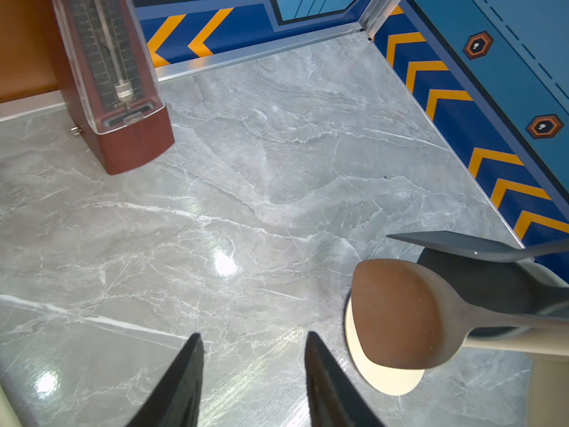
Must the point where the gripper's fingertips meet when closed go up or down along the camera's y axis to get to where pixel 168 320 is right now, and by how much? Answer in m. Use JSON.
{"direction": "down", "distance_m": 0.061}

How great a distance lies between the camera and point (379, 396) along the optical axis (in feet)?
1.086

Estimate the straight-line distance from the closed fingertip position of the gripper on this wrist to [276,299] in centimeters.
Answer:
22.1

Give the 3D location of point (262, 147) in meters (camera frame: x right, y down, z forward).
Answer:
(-0.036, -0.097, 0.372)

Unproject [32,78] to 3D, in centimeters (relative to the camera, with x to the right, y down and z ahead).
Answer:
(-31.3, -15.7, 25.7)

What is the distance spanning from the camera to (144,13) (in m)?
0.286

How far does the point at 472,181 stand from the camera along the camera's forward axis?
0.579 metres

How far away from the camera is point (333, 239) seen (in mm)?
375

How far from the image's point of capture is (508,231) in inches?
22.37

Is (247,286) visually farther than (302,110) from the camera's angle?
No

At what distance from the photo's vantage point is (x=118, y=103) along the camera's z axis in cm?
21.3

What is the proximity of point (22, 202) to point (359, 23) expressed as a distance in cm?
77.0

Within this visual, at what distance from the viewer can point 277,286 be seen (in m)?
0.315

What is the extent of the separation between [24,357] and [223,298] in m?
0.189

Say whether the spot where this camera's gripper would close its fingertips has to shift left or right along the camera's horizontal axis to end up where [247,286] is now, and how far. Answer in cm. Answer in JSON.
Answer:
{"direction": "left", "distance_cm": 3.6}

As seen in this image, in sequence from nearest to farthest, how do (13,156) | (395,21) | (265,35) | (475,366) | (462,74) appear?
(13,156) < (475,366) < (265,35) < (462,74) < (395,21)

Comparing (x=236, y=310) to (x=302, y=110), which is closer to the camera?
(x=236, y=310)

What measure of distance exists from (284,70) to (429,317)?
16.44 inches

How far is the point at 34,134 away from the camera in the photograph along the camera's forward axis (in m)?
0.243

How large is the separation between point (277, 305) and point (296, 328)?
1.45 inches

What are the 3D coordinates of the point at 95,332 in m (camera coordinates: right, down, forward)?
(-0.190, 0.113, 0.220)

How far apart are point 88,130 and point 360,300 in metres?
0.340

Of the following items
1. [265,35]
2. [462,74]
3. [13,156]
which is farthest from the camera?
[462,74]

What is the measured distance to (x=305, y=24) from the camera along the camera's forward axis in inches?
20.24

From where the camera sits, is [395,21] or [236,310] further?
[395,21]

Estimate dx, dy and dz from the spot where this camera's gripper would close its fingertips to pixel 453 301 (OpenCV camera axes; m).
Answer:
(0.154, 0.022, 0.130)

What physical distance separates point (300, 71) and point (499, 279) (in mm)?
414
